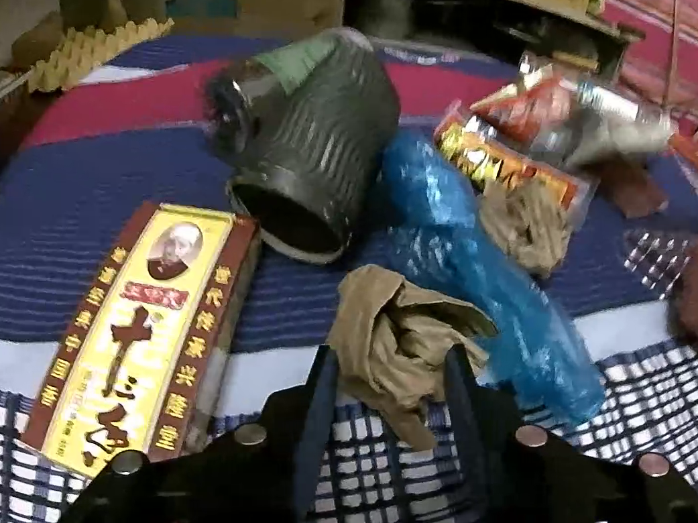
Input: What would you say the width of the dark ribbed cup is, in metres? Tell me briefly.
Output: Roughly 0.046 m.
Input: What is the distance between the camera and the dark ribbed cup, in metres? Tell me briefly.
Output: Maybe 0.141 m.
